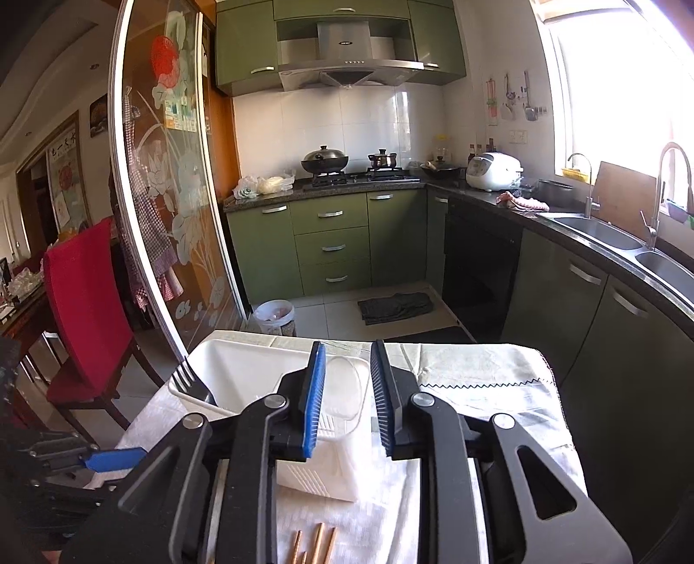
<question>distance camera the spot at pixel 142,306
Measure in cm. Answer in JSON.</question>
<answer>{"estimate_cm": 104.5}</answer>
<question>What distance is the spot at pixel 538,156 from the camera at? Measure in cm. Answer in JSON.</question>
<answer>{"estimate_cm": 108.5}</answer>
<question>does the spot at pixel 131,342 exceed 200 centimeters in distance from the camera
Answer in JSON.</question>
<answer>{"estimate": false}</answer>
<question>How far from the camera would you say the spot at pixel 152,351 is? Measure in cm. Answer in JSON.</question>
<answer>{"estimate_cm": 150.7}</answer>
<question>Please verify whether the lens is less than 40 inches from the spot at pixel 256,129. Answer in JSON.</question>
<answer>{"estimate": false}</answer>
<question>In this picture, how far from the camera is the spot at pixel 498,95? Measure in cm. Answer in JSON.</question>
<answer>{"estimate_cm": 119.9}</answer>
